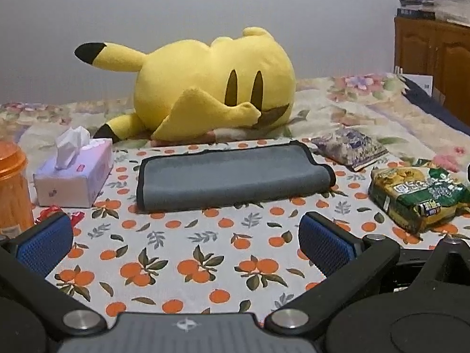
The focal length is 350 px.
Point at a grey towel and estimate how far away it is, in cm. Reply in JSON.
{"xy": [232, 178], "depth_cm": 53.8}
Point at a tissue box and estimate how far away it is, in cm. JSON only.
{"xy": [76, 173], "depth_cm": 49.5}
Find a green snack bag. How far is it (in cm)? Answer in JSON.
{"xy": [422, 197], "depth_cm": 39.1}
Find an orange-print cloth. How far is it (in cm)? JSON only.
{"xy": [185, 261], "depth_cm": 38.6}
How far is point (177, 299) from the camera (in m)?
0.329
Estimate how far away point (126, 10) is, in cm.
173.2
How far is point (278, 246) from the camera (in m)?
0.398
